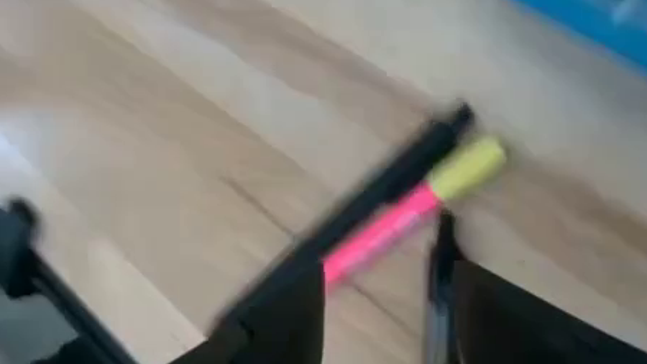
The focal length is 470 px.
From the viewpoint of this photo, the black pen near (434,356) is 157 mm away.
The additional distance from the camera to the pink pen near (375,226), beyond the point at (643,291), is 36 mm.
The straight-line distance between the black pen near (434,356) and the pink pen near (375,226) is 49 mm.
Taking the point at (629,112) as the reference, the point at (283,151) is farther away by 57 mm.
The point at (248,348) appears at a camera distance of 66 mm.
